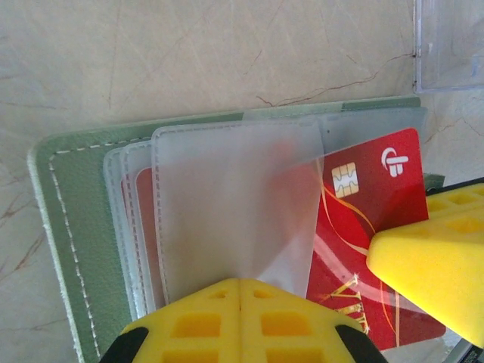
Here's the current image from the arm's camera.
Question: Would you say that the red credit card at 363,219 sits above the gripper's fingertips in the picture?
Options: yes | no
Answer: yes

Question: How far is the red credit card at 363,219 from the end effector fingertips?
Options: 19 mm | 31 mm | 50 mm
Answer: 50 mm

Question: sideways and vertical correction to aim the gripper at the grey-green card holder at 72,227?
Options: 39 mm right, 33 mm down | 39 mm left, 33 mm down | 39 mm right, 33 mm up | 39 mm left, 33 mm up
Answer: 39 mm left, 33 mm up

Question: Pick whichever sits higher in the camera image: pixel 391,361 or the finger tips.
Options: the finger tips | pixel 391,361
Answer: the finger tips

